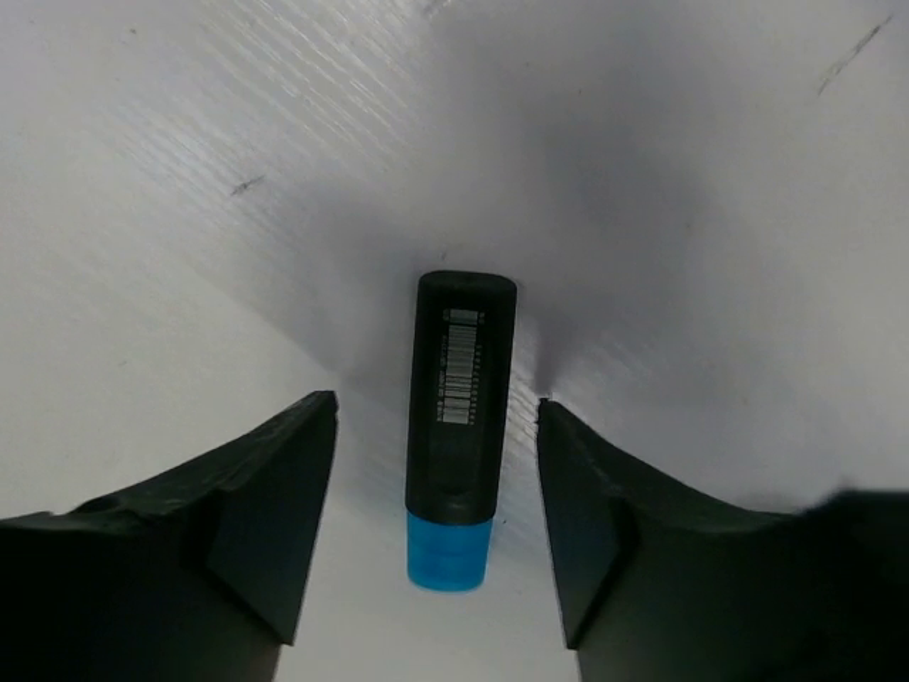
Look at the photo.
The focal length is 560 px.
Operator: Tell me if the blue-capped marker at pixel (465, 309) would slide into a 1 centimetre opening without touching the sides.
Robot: no
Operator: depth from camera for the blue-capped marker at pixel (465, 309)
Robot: 13 centimetres
